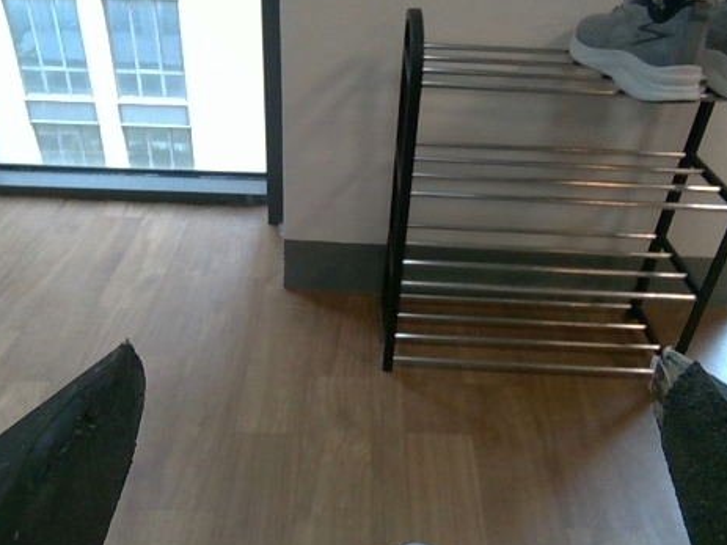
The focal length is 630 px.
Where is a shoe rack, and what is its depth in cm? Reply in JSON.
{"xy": [595, 292], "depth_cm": 112.0}
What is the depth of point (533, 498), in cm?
80.7
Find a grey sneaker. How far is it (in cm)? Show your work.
Location: (644, 44)
Edge pixels: (570, 42), (702, 47)
Size in pixels = √((702 - 570)² + (47 - 42)²) = 132 px
Real size ≈ 16.0 cm
Depth = focal length · real size / size in pixels = 630 · 16.0 / 132 = 76.4 cm
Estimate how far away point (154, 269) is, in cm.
123.1
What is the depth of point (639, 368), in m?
1.029
